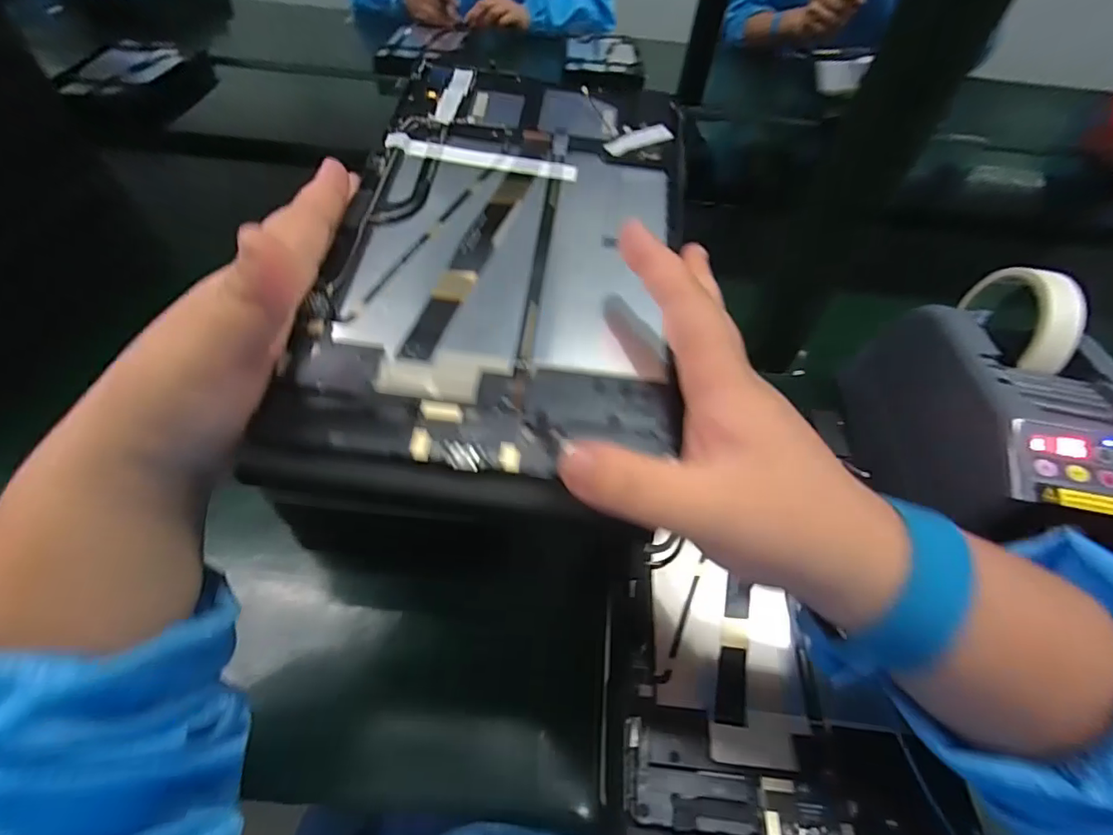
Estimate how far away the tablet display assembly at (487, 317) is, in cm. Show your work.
Edge pixels: (458, 66), (458, 509)
Physical span ≈ 19.6 cm
Span in pixels = 509 - 66 = 443 px
Focal length ≈ 510 px
Depth = focal length * physical span / span in pixels = 510 * 19.6 / 443 = 22.6 cm
